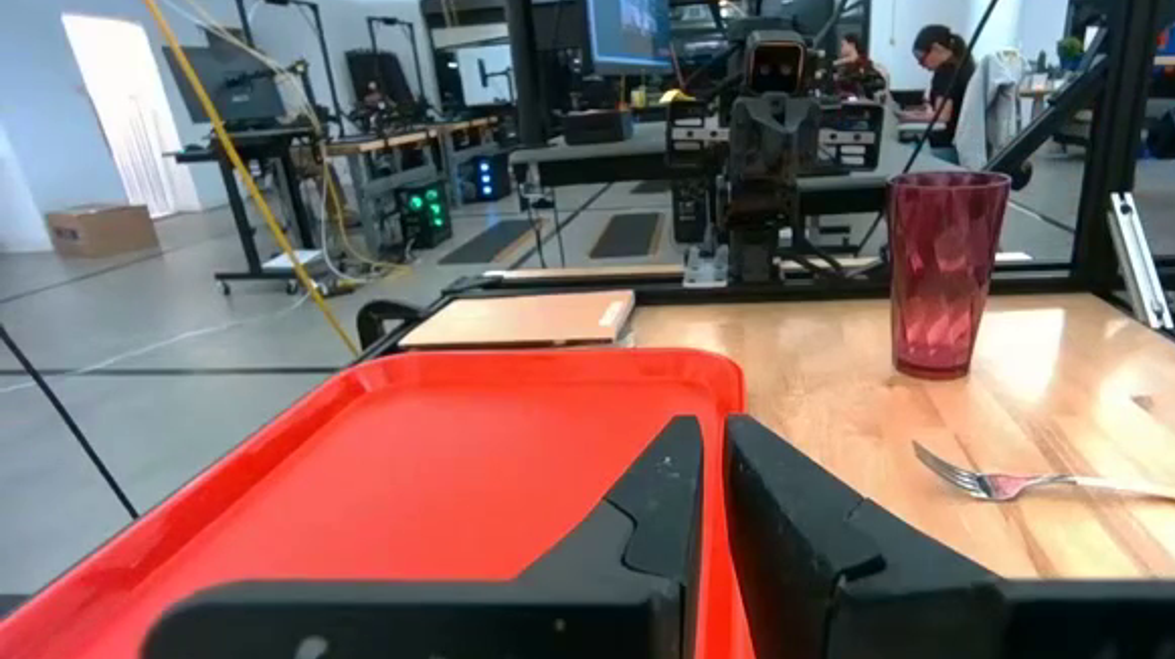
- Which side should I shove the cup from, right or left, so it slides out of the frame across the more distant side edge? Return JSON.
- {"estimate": "right"}
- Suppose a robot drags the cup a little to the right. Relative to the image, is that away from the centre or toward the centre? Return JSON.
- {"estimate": "away from the centre"}
